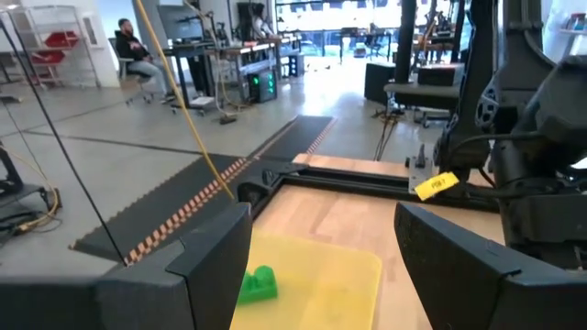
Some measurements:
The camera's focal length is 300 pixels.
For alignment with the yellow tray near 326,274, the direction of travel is right.
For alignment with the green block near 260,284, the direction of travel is left.
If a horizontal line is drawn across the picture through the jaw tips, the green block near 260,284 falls below it.
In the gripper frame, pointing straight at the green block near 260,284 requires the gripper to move down.
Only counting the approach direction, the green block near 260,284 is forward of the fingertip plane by 22.8 centimetres.
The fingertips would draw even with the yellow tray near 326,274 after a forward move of 25.5 centimetres.
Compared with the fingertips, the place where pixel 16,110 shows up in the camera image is higher.
